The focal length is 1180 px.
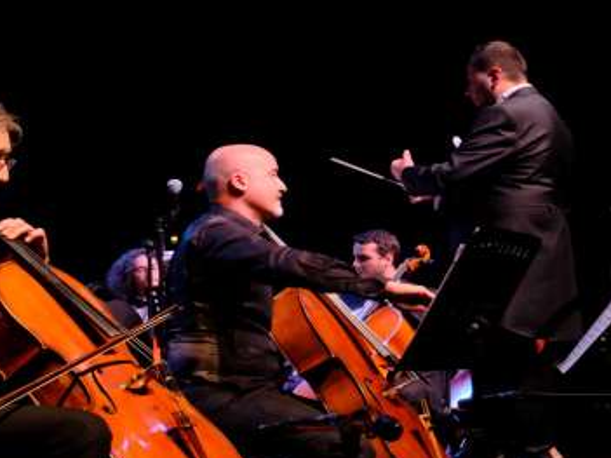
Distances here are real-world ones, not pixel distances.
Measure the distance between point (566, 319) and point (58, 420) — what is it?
2.88m

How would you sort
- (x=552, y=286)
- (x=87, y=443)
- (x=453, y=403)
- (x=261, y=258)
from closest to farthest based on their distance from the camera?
1. (x=87, y=443)
2. (x=261, y=258)
3. (x=552, y=286)
4. (x=453, y=403)

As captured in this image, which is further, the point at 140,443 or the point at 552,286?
the point at 552,286

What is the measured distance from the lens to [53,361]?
8.36ft

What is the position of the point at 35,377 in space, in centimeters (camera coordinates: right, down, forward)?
(-59, 33, 257)

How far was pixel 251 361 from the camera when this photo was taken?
374cm

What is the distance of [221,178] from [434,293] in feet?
2.82

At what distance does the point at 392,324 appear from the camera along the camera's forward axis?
17.0 feet

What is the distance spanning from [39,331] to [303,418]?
119 centimetres

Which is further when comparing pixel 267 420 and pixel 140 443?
pixel 267 420

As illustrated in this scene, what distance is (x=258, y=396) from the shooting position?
367cm

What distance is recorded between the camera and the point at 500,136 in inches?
189

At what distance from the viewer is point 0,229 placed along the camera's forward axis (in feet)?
9.27

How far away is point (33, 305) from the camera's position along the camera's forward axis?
8.57 feet

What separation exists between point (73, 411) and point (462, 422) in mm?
1614

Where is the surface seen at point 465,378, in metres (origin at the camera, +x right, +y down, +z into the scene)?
(0.84, 0.79, 6.33)

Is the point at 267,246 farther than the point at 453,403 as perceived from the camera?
No

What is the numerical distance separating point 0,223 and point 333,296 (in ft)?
4.84

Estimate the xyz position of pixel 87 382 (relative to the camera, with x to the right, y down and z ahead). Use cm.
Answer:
(-49, 35, 266)

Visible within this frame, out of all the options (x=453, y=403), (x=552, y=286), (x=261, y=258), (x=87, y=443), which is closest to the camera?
(x=87, y=443)

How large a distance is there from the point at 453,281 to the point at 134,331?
0.96 metres

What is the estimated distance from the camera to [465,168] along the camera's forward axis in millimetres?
4765

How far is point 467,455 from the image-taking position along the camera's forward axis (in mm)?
5522
